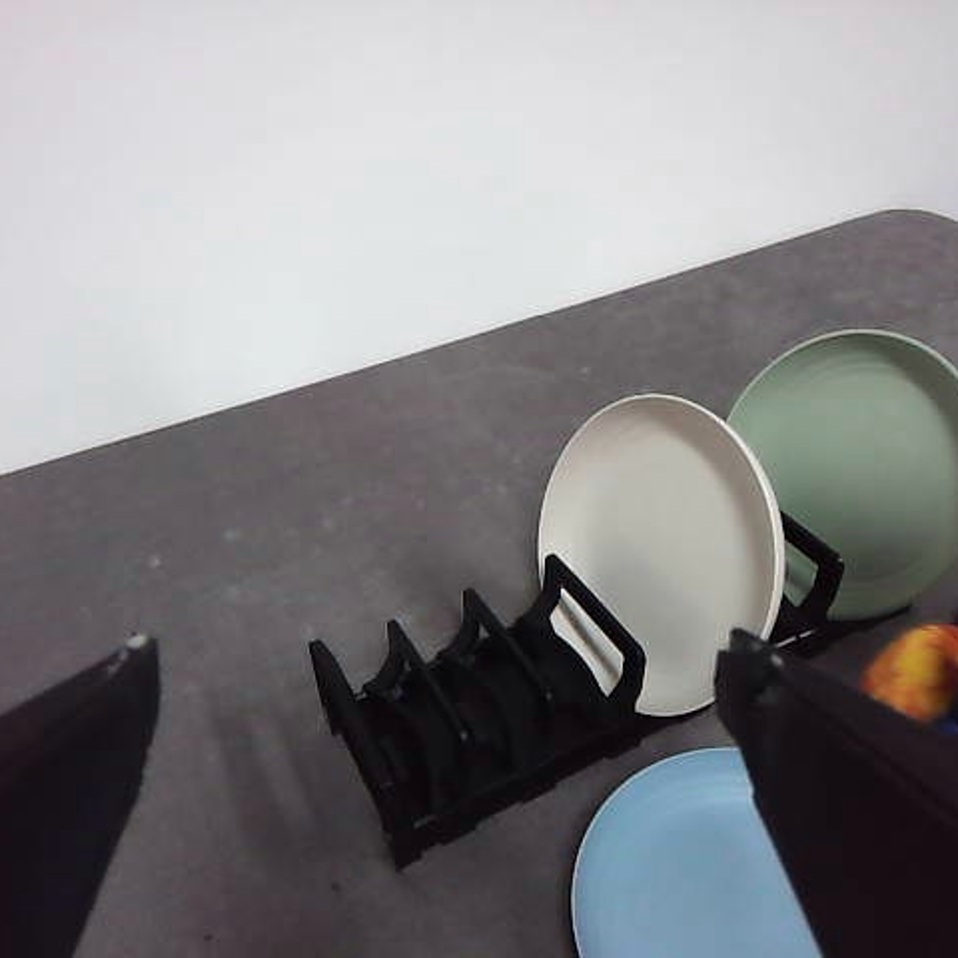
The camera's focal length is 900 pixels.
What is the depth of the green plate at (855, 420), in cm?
61.9
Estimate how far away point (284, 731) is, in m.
0.603
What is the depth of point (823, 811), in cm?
10.5
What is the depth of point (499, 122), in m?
0.866
